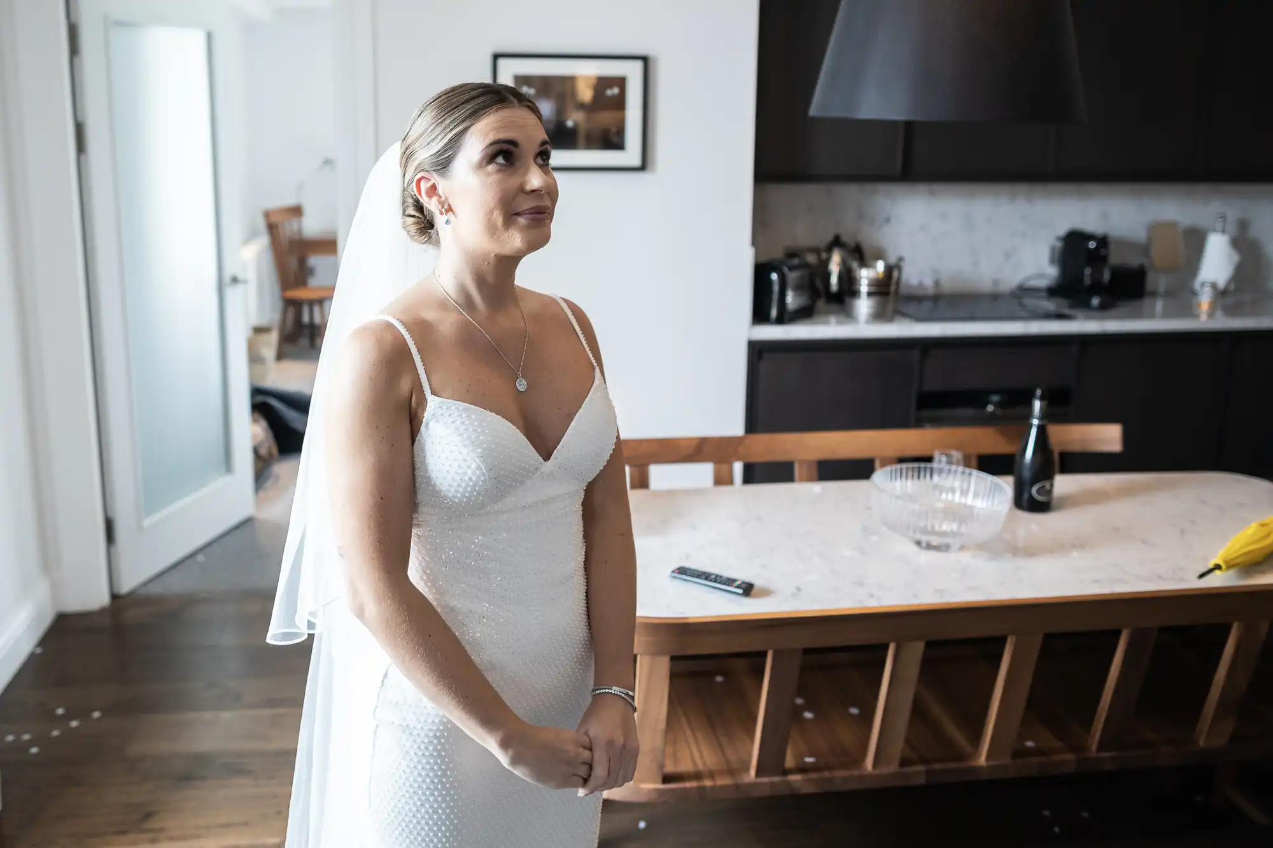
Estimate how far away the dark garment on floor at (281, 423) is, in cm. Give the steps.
Opposite edges: (280, 389), (281, 456)
Physical span ≈ 31.1 cm
Apparent span = √((281 − 280)² + (456 − 389)²) = 67 px
Focal length ≈ 1180 px
Distance from the camera = focal length × physical span / apparent span = 1180 × 31.1 / 67 = 547.7 cm
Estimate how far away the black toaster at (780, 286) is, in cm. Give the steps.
Opposite edges: (785, 257), (785, 323)
Physical span ≈ 22.3 cm
Apparent span = 323 − 257 = 66 px
Distance from the camera = focal length × physical span / apparent span = 1180 × 22.3 / 66 = 398.7 cm
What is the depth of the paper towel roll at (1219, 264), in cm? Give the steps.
Opposite edges: (1212, 230), (1195, 291)
Physical span ≈ 23.9 cm
Apparent span = √((1212 − 1195)² + (291 − 230)²) = 63 px
Distance from the camera = focal length × physical span / apparent span = 1180 × 23.9 / 63 = 447.7 cm
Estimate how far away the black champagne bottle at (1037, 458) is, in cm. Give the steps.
Opposite edges: (1041, 387), (1027, 511)
Physical span ≈ 26.3 cm
Apparent span = √((1041 − 1027)² + (511 − 387)²) = 125 px
Distance from the camera = focal length × physical span / apparent span = 1180 × 26.3 / 125 = 248.3 cm
